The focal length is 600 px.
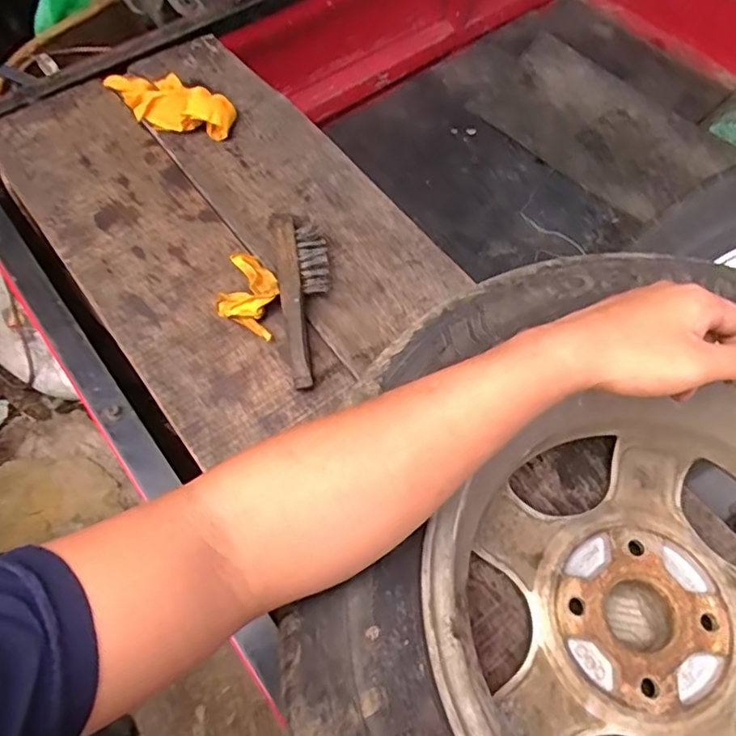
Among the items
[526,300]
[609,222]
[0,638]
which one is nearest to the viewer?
[0,638]

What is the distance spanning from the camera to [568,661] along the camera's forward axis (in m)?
0.442

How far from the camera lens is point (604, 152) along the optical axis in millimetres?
1155

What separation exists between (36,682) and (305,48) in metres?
1.115

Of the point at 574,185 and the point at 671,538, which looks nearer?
the point at 671,538

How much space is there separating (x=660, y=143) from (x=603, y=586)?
998 mm

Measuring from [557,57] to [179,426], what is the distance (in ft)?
3.878

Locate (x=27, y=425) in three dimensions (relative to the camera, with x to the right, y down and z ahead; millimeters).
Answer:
(-820, 137, 1436)

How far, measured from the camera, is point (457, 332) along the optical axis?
42.5 centimetres

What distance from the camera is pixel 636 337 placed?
334 mm

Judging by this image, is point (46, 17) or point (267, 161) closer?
point (267, 161)

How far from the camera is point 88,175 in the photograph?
2.284ft

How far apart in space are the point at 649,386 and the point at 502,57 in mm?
1160

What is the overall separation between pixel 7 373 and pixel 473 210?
1.159 metres

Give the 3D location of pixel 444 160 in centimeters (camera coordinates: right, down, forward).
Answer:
(15.2, -41.3, 118.7)

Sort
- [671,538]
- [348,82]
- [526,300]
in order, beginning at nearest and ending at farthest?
1. [526,300]
2. [671,538]
3. [348,82]

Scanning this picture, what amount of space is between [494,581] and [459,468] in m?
0.216

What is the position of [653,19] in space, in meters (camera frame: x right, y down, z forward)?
(0.662, -0.808, 1.382)

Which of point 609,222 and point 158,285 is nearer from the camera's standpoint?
point 158,285

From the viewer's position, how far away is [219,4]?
36.67 inches

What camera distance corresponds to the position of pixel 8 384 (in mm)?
1437

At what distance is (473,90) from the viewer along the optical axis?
1.232m

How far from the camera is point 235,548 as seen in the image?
11.88 inches
